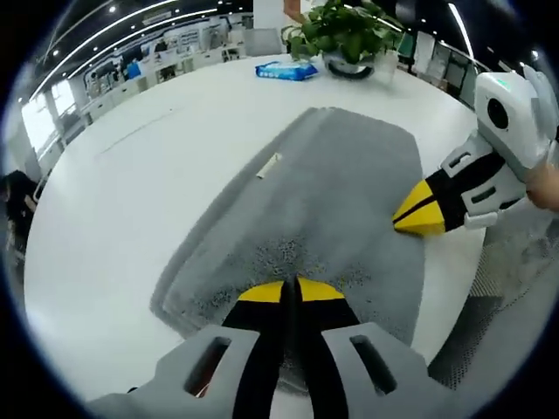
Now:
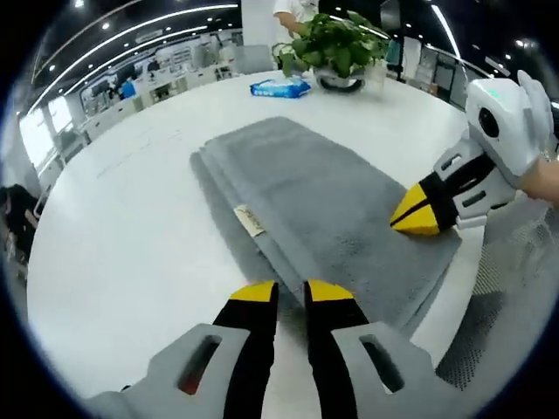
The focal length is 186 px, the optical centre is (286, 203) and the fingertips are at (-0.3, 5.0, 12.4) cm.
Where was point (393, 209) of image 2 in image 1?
[397, 206]
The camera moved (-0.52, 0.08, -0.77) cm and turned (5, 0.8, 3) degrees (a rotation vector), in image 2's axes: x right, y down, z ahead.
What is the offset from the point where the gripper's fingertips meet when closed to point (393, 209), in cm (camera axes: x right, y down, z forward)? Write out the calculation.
Same point in image 1: (397, 206)
Lens distortion: too large to triangulate
Depth by eye ≈ 17.0 cm
Right of the camera ≈ 11.1 cm
Down from the camera ≈ 0.7 cm
From the fingertips = (right, down, depth) - fingertips = (11.1, 0.7, 17.0) - (-0.3, 5.0, 12.4) = (11.4, -4.3, 4.6) cm
Between the fingers? no
